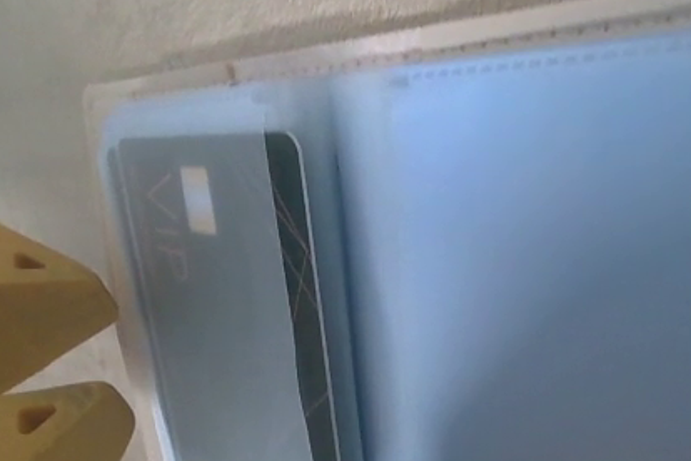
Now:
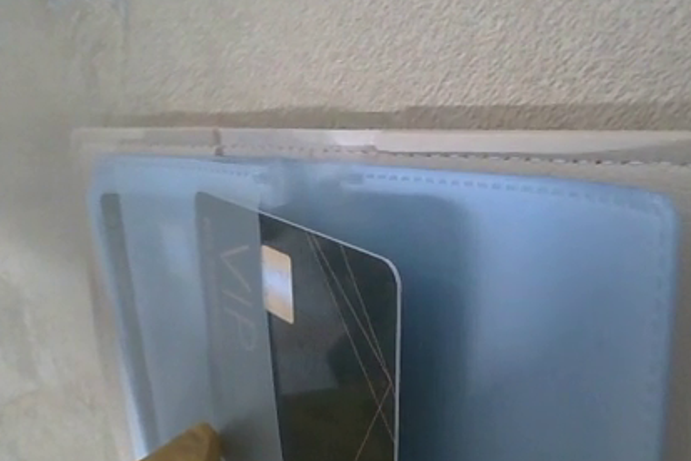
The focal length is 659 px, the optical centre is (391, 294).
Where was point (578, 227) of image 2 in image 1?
out of view
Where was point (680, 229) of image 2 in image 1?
out of view
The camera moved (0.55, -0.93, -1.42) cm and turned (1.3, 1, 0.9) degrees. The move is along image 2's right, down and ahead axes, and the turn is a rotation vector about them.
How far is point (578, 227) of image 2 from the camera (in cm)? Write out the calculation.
In image 1: out of view, so can't triangulate
Estimated depth ≈ 7.9 cm
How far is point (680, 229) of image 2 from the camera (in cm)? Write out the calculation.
In image 1: out of view, so can't triangulate
Estimated depth ≈ 7.2 cm
